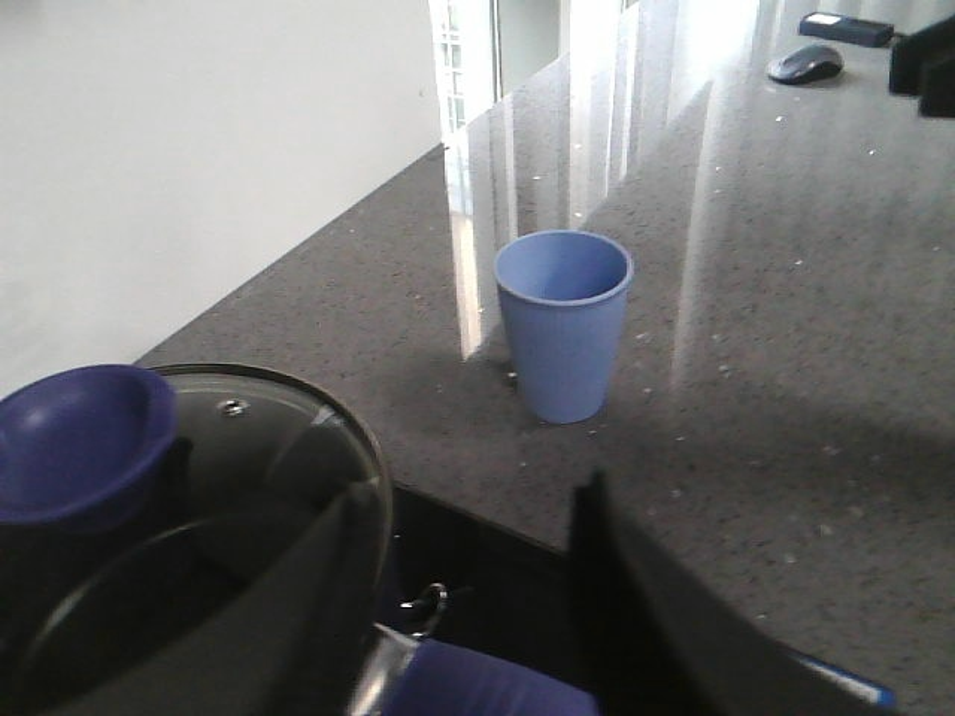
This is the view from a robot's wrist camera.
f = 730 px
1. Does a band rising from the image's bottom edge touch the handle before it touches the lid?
yes
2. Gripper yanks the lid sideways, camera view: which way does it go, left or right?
right
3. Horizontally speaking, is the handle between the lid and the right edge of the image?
yes
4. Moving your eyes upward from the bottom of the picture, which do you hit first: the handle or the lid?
the handle
